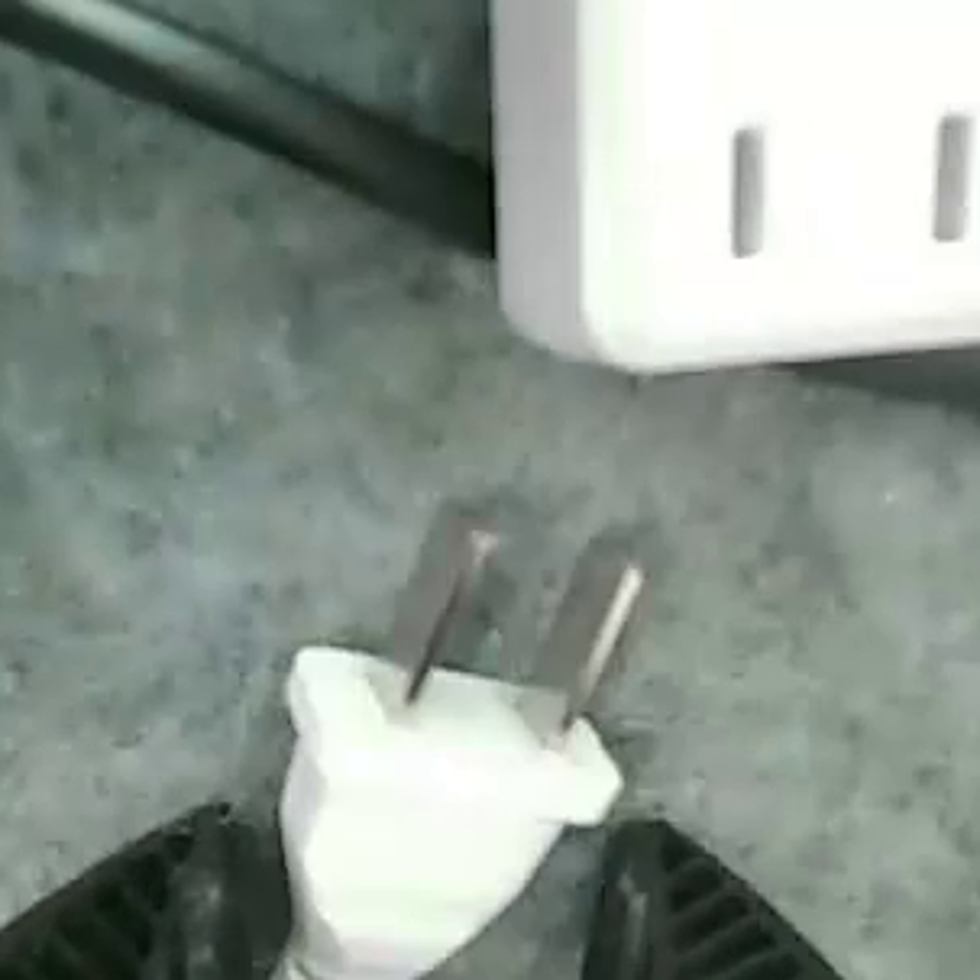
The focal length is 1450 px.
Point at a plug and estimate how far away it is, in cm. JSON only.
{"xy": [441, 781], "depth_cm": 10.0}
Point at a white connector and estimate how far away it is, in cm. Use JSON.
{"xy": [790, 63], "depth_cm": 7.7}
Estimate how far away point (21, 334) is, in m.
0.103
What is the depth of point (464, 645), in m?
0.112
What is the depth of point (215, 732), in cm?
11.4
